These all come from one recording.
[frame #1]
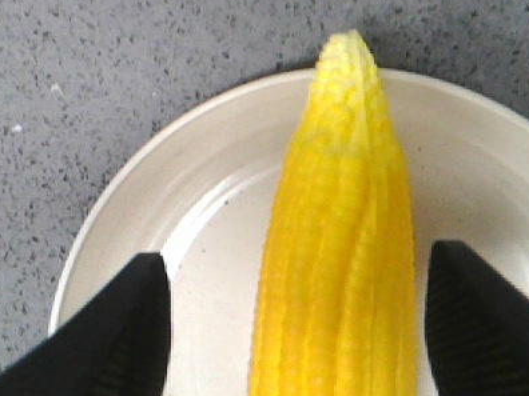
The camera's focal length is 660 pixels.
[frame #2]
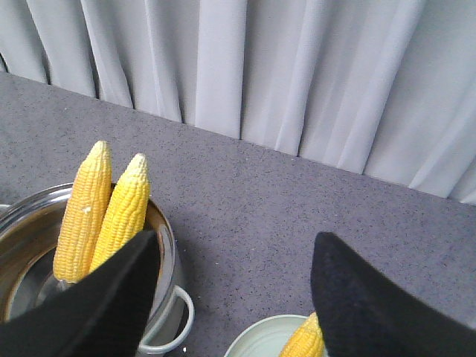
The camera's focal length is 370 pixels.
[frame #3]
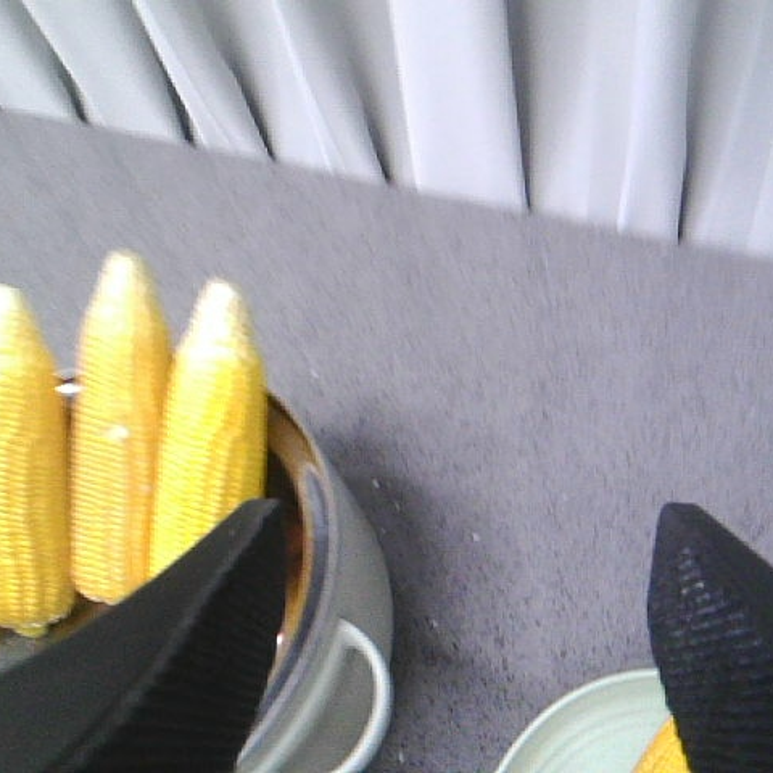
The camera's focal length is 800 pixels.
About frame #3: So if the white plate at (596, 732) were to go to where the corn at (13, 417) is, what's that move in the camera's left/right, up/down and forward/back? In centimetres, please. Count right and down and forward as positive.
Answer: [-27.3, -16.1, -3.5]
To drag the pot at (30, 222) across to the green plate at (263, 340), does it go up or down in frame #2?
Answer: down
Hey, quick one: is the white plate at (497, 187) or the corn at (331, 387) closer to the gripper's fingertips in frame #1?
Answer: corn
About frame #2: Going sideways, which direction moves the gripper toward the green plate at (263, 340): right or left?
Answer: right
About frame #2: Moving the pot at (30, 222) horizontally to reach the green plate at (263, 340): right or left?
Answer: right
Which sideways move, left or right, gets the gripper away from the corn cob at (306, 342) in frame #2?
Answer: left
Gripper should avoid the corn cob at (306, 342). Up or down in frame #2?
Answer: up
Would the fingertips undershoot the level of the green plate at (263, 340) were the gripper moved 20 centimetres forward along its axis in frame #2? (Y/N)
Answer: Y
